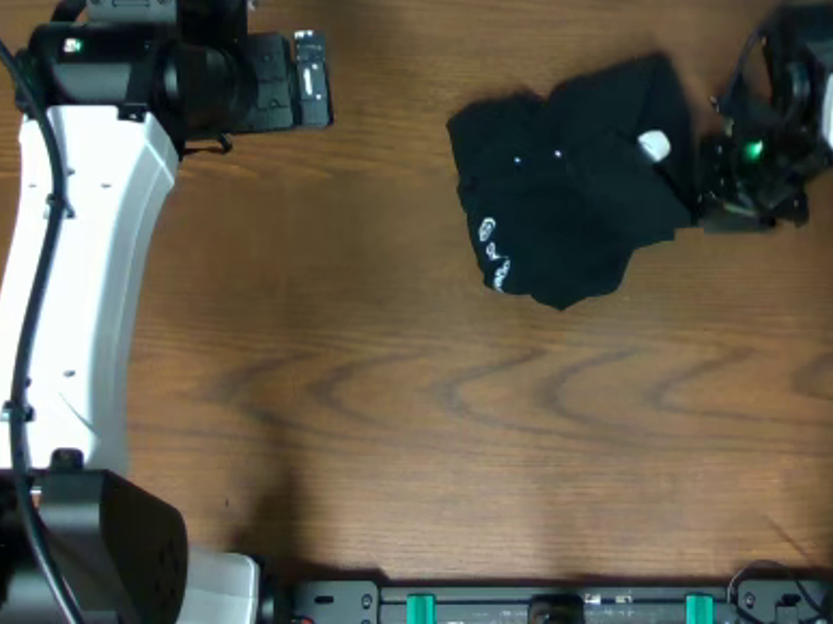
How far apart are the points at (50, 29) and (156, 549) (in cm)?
26.9
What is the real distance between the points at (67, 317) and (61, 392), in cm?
3.5
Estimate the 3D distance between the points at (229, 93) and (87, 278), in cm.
21.6
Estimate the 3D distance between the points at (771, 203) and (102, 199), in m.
0.562
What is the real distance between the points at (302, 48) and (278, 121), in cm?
5.8
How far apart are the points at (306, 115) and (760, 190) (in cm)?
38.1
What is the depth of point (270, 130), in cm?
67.5
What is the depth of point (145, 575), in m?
0.443
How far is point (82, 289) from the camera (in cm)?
44.2
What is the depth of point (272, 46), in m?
0.668
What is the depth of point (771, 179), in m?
0.808
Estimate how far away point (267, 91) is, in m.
0.672
